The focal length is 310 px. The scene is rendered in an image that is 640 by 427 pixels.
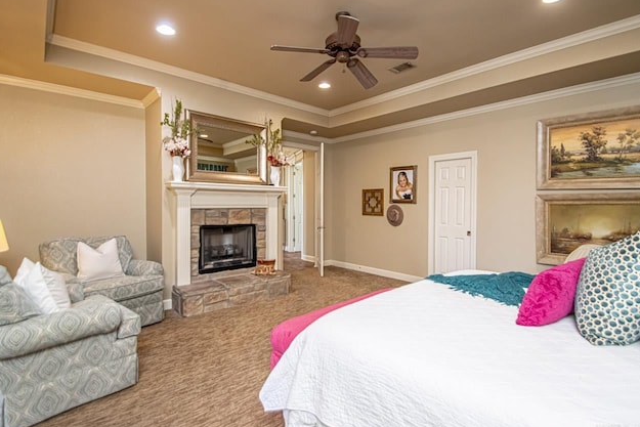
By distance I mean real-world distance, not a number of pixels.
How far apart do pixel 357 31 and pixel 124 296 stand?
3.53 m

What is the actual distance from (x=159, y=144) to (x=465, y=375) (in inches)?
157

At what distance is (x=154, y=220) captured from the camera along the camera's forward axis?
13.2 ft

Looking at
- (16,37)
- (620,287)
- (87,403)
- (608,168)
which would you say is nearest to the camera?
(620,287)

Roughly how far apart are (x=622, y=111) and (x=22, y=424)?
5.76 meters

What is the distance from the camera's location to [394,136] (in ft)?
17.8

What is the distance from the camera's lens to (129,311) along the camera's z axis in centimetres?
232

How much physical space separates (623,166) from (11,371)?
5506 mm

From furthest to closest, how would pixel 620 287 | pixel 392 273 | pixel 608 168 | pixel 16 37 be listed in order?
pixel 392 273 → pixel 608 168 → pixel 16 37 → pixel 620 287

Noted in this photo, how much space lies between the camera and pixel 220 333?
10.3 ft

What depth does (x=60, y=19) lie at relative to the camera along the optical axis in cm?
276

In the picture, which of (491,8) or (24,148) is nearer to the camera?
(491,8)

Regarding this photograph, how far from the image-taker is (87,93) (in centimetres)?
378

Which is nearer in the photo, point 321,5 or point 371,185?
point 321,5

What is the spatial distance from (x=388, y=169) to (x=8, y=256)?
5.34 m

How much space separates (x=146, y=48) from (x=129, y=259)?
7.95 ft

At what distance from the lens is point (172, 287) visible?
3.87 metres

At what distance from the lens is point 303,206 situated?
24.7 feet

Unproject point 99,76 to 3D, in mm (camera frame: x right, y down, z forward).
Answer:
(-2401, -1496, 3340)

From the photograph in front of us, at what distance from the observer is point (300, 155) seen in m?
7.73

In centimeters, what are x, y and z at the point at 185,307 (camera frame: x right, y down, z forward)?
(-157, 110, 356)

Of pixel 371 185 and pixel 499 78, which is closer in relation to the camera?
pixel 499 78

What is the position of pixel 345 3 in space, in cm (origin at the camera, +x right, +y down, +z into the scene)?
(21, -176, 258)
